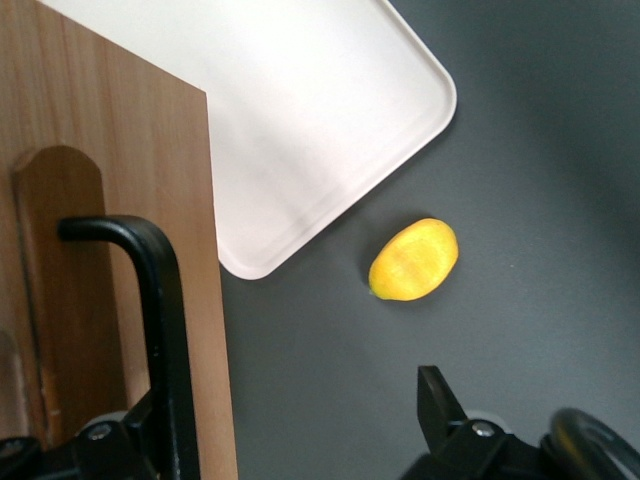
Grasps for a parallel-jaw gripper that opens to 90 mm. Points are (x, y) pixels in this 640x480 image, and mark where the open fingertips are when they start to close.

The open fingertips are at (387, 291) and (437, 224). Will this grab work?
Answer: No

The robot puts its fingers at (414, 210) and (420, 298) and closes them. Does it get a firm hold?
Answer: Yes

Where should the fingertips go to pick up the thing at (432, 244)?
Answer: [[383, 228], [440, 289]]

